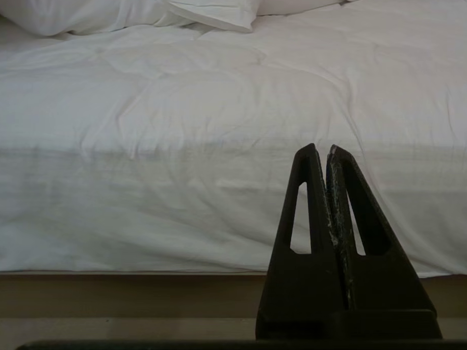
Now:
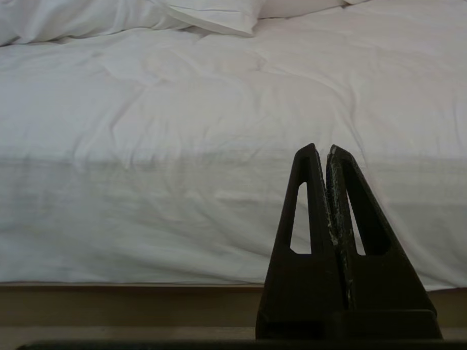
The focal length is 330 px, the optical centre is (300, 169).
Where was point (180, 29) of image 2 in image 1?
[181, 26]
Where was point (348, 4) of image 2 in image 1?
[346, 1]
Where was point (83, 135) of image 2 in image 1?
[90, 126]
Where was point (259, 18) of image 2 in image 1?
[258, 15]
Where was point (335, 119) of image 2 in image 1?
[332, 110]
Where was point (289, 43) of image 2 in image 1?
[288, 38]
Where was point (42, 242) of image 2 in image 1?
[50, 231]
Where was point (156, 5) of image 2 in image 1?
[158, 2]
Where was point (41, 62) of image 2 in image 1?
[46, 57]
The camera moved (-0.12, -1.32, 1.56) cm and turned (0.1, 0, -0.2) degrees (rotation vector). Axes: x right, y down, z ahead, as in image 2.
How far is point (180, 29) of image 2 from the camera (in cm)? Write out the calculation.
In image 1: (181, 26)
Lens distortion: small
With the camera's turn undone = (181, 26) rotated by (-0.1, 0, 0.2) degrees = (182, 26)
Parallax in y = 26 - 29 = -3 px, too small to triangulate
Estimated depth ≈ 68.8 cm
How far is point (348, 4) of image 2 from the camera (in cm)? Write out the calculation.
In image 1: (346, 1)
Lens distortion: small
With the camera's turn undone = (346, 1) rotated by (-0.1, 0, 0.2) degrees = (347, 2)
Parallax in y = 2 - 4 = -2 px, too small to triangulate
Estimated depth ≈ 87.7 cm
